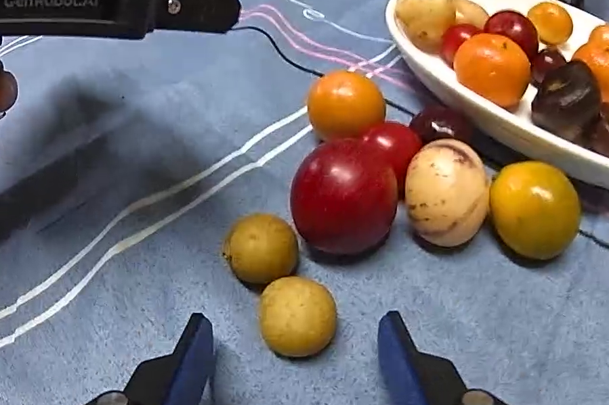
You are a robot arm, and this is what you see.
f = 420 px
In a Ken Burns effect going from the yellow-tan round fruit at (296, 307) to the yellow fruit at (533, 198), does the view drift right or left?
Answer:
Right.
Measuring how far the yellow-tan round fruit at (296, 307) is from the yellow fruit at (533, 198), with the tape's end hooked on the yellow-tan round fruit at (296, 307), which way does the tape run across the photo: right or left?
Answer:
Right.
Scanning upward from the bottom edge of the image, which of the yellow-tan round fruit at (296, 307) or the yellow fruit at (533, 198) do you hit first?
Answer:
The yellow-tan round fruit.
